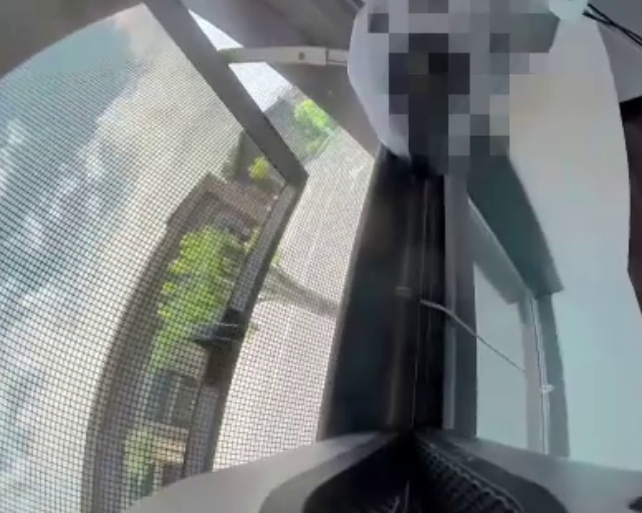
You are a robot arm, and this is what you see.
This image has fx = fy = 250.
Query: Say how far the point at x=512, y=234 is from the bar near x=406, y=302. Use centimeters. Just the number.
Result: 64.4
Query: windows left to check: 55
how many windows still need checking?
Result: There are 55 windows left to check.
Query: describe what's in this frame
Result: A tilted wide-angle view of a window with a mesh screen, showing sky, greenery and a building outside, with a pixelated patch at the top and dark gripper parts at the bottom.
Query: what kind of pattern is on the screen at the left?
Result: It has a fine grid of small crossing lines.
Query: For the point at x=531, y=239 and the point at x=606, y=118, how much farther from the camera is the first (centimeters)? Just the number.
Result: 28.1
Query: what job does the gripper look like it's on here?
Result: possibly opening or closing a window
Query: Need to know the nearer one: the point at x=522, y=201 or the point at x=512, y=234.
Result: point at x=522, y=201
Query: Range to the bar near x=406, y=302 (centimeters)? Just the number.
Result: 11.9
